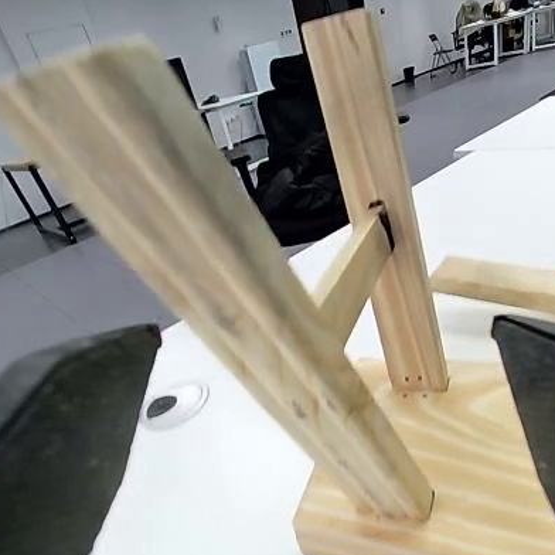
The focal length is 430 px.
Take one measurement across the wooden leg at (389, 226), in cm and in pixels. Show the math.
Physical span ≈ 20.6 cm
Endpoints: (337, 16), (430, 388)
Span in the image = √((430 − 337)² + (388 − 16)²) = 383 px
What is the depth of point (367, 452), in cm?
16.8
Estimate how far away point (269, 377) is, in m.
0.142
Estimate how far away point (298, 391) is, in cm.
14.4
